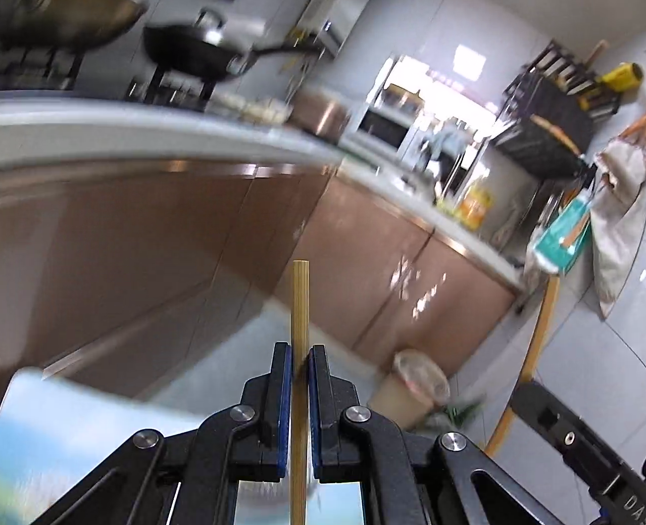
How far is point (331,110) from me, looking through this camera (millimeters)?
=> Approximately 1372 mm
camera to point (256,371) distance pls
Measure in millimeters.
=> Approximately 1113 mm
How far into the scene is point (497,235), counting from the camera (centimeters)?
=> Approximately 143.5 cm
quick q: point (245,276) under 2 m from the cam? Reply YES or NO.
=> YES
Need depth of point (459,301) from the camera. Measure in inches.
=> Approximately 44.8 in
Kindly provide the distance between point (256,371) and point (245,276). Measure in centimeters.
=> Approximately 40.3 cm
